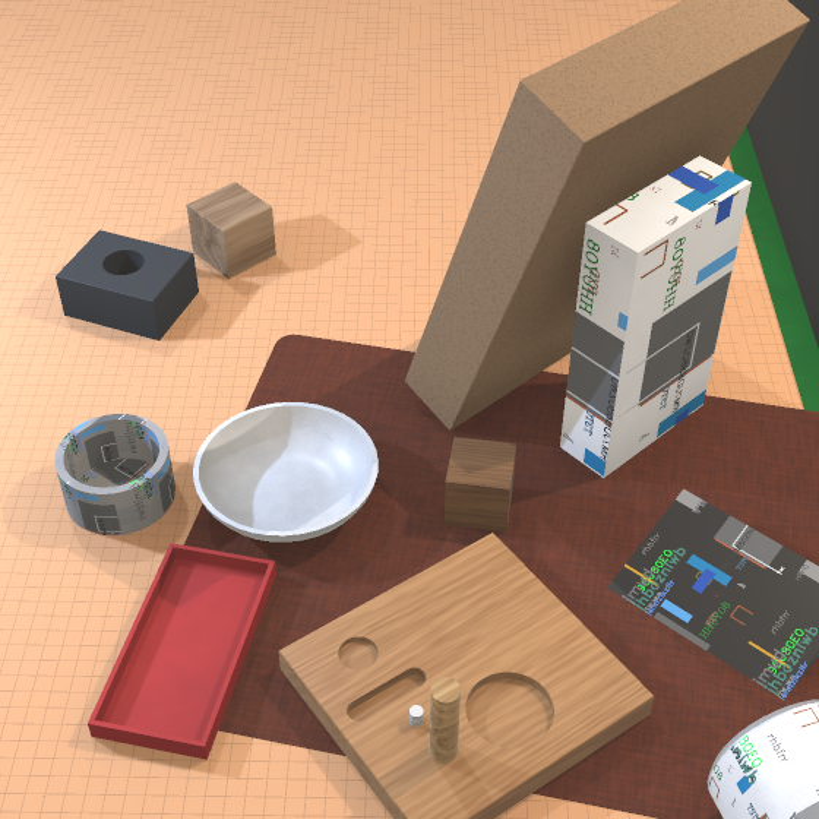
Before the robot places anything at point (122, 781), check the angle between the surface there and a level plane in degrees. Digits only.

0

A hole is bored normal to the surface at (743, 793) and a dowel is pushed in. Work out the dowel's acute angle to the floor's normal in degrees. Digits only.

65

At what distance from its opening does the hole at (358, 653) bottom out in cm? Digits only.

0.4

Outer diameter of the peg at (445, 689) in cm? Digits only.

1.3

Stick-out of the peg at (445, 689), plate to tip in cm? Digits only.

4.9

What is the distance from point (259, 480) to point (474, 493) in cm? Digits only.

12.6

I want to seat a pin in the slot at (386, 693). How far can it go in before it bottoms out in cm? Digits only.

0.6

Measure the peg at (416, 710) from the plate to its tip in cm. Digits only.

0.8

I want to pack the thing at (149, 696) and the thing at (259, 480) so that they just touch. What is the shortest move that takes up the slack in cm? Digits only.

1.0

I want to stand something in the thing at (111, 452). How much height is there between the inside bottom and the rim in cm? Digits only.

3.1

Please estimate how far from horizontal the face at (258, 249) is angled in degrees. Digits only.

90

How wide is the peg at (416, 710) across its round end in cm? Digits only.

0.6

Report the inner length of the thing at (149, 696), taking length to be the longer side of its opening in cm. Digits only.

10.9

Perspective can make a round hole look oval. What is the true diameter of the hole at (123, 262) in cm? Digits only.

2.7

